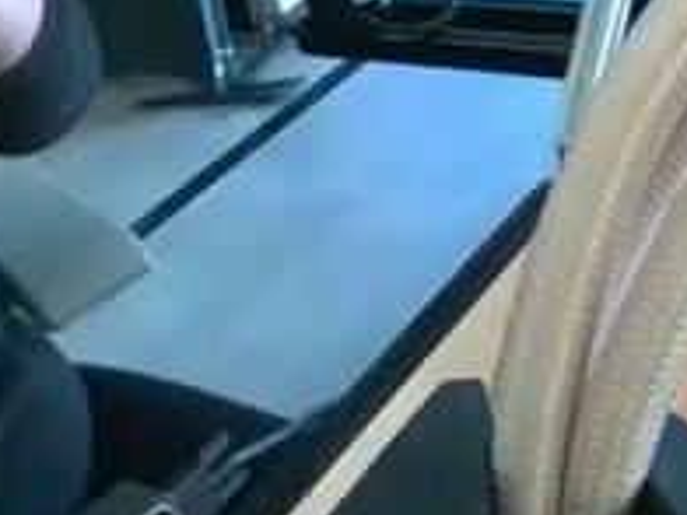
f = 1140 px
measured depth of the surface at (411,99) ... 2.664 m.
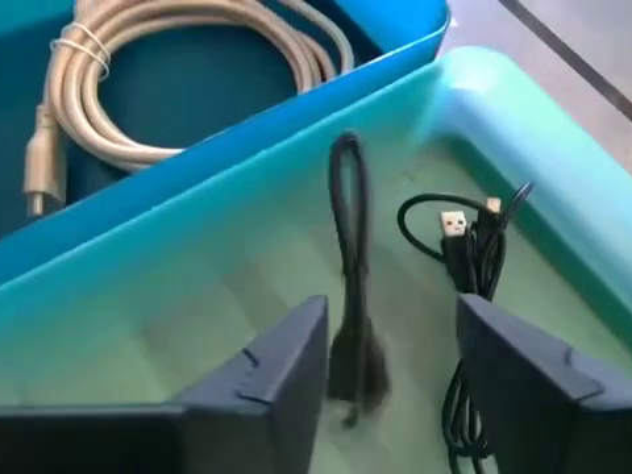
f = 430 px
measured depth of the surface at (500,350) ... 0.076 m.
